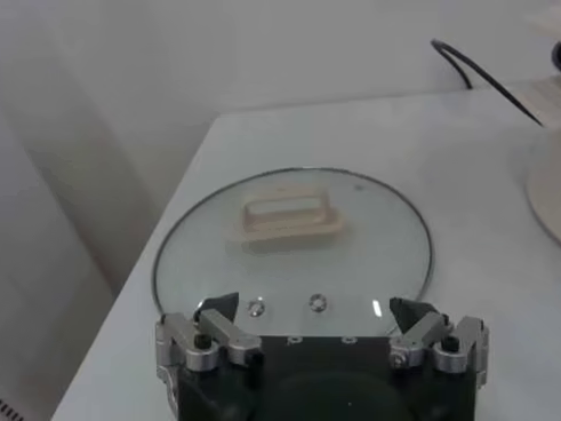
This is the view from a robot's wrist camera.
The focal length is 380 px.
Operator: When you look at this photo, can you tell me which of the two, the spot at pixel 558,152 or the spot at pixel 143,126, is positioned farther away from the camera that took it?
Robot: the spot at pixel 143,126
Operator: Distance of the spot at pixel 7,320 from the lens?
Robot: approx. 579 mm
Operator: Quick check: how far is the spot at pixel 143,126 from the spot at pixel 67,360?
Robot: approx. 452 mm
